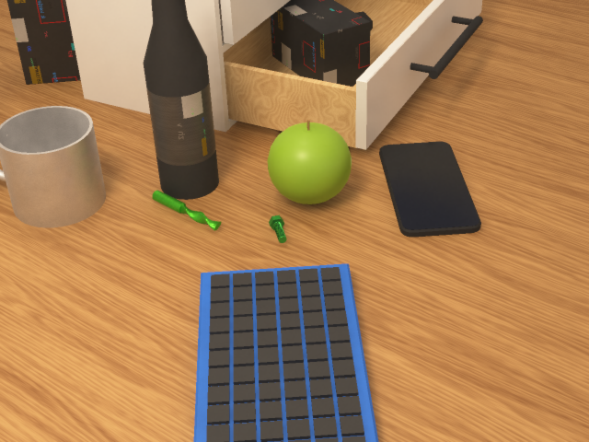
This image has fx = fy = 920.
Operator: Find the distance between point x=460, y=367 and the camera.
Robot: Around 71.8 cm.
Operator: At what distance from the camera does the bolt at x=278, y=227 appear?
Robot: Around 86.1 cm.
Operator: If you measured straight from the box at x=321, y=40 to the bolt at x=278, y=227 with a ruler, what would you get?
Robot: Around 27.2 cm.
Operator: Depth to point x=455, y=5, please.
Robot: Around 112.9 cm.
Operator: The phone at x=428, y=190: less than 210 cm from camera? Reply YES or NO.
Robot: YES.
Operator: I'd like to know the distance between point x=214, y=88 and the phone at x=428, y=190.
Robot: Around 26.4 cm.
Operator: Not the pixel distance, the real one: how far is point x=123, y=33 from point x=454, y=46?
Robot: Around 37.5 cm.
